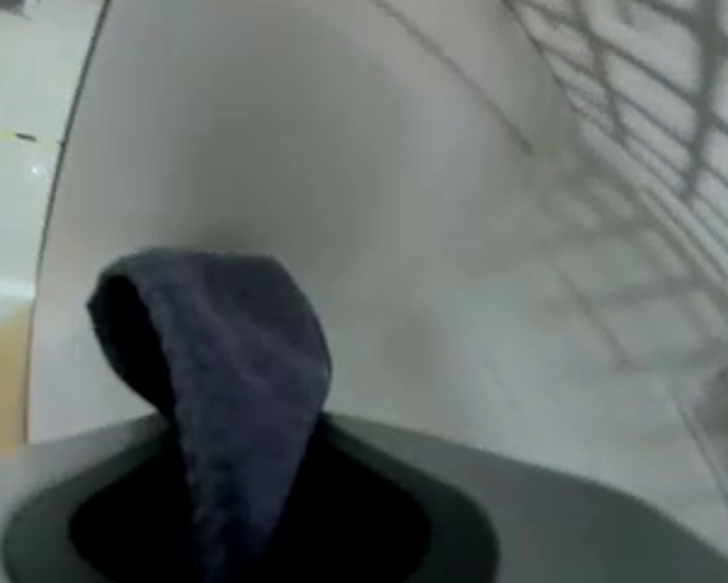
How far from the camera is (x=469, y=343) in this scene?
0.713 feet

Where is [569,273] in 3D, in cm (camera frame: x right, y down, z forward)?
(10.7, -0.7, 19.1)

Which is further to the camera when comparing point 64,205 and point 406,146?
point 406,146

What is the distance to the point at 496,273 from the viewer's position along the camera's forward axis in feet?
0.69

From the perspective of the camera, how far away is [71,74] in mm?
1310

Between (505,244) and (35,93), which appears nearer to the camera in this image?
(505,244)

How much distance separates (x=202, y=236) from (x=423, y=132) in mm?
89

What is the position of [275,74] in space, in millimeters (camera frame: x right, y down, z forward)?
(-21, -58, 85)

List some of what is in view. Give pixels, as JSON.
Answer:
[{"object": "cloth", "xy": [217, 355]}]

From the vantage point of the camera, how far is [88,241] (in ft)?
0.32

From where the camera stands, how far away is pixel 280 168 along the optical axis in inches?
4.35

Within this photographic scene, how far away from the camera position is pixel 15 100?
37.88 inches

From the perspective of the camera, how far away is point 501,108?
0.14 metres

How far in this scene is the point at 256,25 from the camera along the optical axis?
0.07m

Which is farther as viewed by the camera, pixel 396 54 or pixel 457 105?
pixel 457 105

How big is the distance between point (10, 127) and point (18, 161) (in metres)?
0.23
